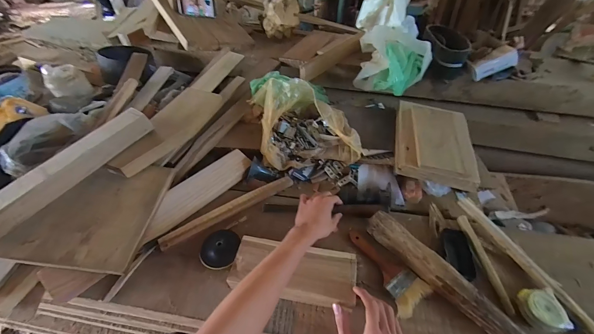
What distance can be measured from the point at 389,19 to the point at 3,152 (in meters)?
1.109

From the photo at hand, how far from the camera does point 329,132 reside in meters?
0.732

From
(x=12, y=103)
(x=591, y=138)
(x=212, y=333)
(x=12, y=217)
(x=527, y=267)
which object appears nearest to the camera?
(x=212, y=333)

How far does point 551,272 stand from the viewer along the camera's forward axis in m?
0.540

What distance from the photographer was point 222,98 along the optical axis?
748 mm

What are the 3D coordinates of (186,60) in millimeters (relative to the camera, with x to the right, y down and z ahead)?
(-488, -470, 1119)

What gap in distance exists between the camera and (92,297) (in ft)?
1.621

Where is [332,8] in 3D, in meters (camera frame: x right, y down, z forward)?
(0.328, -1.479, 2.375)

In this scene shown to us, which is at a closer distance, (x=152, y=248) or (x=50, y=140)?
(x=152, y=248)

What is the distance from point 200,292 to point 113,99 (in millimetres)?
601

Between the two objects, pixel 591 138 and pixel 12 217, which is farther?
pixel 591 138

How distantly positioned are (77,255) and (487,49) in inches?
50.01

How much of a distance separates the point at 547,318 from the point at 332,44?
40.04 inches

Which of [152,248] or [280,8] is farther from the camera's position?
[280,8]

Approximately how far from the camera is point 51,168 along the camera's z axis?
1.673 ft

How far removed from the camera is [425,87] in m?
0.968

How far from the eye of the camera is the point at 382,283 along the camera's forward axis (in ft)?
1.658

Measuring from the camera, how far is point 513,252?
54.7 centimetres

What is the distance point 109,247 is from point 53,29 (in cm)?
141.8

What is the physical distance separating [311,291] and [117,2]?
6.468ft

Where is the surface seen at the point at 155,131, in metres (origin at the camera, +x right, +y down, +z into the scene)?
(-0.356, -0.090, 0.641)

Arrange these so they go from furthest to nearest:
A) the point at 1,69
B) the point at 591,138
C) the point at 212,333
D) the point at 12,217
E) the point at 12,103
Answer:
the point at 591,138, the point at 1,69, the point at 12,103, the point at 12,217, the point at 212,333

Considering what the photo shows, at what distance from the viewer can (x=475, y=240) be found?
0.554m
